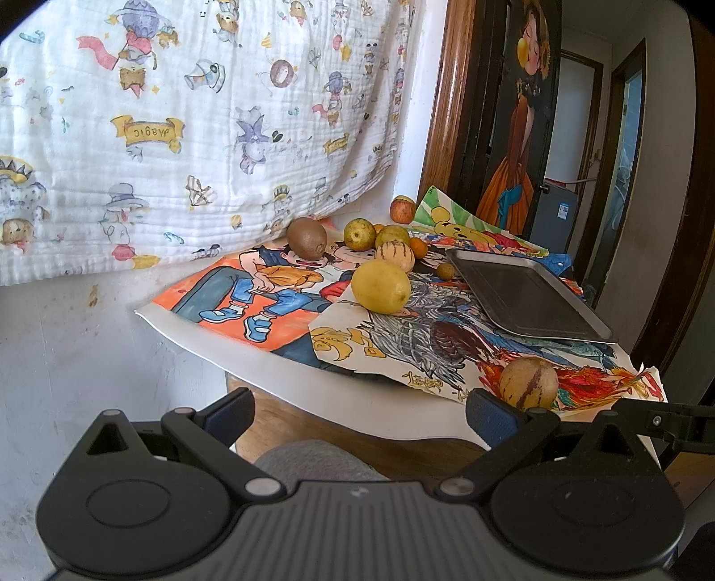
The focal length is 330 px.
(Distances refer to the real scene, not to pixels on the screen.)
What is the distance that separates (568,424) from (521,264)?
1.896ft

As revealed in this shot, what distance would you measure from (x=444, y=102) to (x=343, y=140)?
1.477 ft

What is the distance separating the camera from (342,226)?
648 millimetres

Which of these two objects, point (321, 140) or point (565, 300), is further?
point (565, 300)

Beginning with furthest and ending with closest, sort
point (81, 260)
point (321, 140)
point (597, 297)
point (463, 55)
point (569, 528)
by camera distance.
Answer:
point (597, 297)
point (463, 55)
point (321, 140)
point (81, 260)
point (569, 528)

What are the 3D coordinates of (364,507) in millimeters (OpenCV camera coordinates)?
(1, 36, 54)

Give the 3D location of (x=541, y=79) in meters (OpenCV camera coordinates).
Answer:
(0.844, -1.077, 1.096)

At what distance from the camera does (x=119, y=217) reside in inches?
8.41

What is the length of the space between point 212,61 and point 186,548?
0.340 m

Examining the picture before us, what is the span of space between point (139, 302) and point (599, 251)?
2.756 metres

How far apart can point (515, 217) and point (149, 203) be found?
1.513 metres

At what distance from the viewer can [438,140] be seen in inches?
30.62

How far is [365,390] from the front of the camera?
234mm

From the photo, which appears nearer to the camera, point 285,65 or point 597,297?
point 285,65

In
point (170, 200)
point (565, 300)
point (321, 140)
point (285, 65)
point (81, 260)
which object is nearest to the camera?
point (81, 260)

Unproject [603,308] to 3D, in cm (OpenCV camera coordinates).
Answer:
(135.8, -0.9, 150.3)

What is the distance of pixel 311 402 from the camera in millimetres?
219

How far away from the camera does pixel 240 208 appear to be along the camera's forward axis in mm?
329

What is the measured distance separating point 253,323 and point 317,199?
0.889 ft

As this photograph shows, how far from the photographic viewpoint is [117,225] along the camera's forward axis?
215 millimetres

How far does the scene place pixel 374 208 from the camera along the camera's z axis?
778mm

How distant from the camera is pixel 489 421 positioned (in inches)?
4.47

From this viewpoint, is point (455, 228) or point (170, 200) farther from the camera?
point (455, 228)
